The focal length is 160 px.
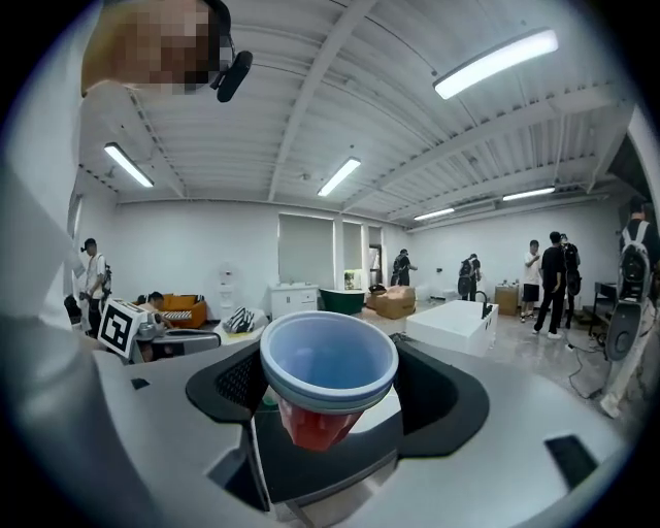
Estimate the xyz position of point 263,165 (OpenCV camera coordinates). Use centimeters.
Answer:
(-114.2, -167.4, 220.7)

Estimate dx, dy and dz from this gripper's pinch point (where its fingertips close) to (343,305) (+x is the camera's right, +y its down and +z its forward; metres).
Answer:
(0.277, 0.863, 3.401)

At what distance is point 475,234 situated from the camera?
3.271 metres

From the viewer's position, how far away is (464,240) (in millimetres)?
3566

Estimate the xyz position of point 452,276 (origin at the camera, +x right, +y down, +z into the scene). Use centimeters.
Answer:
(354.6, 32.2, 393.5)

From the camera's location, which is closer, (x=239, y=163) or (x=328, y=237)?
(x=239, y=163)

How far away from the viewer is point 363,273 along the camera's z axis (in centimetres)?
473.8

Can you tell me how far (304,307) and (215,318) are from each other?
1.979 meters

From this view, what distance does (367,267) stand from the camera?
15.343 ft

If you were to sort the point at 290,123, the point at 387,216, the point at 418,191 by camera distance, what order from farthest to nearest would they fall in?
1. the point at 387,216
2. the point at 418,191
3. the point at 290,123

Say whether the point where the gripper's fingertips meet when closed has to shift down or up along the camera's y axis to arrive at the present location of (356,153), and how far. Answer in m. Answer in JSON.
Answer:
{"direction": "up", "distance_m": 1.772}

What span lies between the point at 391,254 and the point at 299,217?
124.68 inches

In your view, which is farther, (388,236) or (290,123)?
(388,236)

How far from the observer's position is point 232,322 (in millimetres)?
2076

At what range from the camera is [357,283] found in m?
4.767

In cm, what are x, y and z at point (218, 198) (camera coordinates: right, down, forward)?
(-238.9, -141.6, 268.8)

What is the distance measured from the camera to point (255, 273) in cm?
322.3

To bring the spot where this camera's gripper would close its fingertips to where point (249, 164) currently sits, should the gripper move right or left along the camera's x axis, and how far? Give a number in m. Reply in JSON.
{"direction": "left", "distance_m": 1.361}

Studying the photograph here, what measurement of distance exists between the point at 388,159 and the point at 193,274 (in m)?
4.281

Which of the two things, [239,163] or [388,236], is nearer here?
[239,163]

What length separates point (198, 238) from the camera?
267.6 centimetres

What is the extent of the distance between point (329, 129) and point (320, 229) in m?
2.566

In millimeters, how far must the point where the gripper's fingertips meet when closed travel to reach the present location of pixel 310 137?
2410

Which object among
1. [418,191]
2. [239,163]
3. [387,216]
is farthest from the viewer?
[387,216]

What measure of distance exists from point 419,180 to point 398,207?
149.7 cm

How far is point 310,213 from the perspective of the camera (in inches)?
152.78

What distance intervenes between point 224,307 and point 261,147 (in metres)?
2.832
